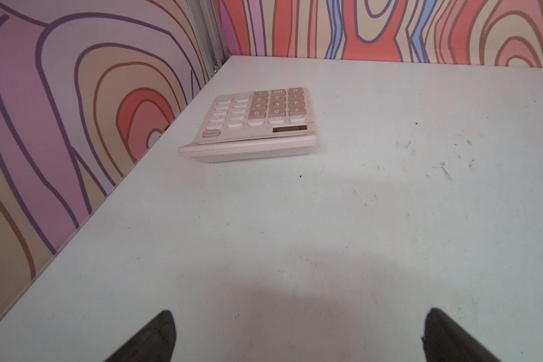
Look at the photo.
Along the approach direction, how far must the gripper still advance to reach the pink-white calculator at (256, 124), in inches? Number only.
7.6
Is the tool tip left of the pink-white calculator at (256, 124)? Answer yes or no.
no
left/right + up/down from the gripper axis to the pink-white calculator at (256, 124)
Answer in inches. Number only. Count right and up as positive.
[-1.5, 1.0]
